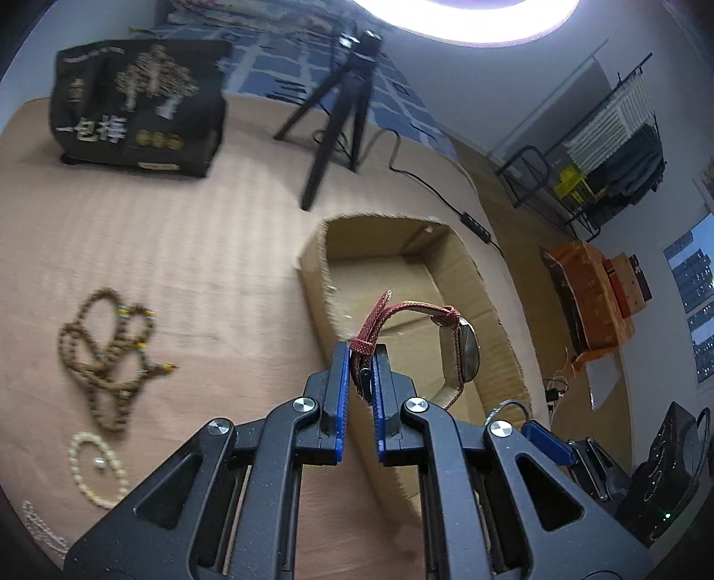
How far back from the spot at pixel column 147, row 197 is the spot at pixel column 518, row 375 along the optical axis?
0.032 metres

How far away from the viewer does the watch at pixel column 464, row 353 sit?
0.120 metres

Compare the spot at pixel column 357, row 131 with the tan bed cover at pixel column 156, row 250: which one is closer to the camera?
The tan bed cover at pixel column 156, row 250

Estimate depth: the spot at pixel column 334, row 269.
0.265 metres

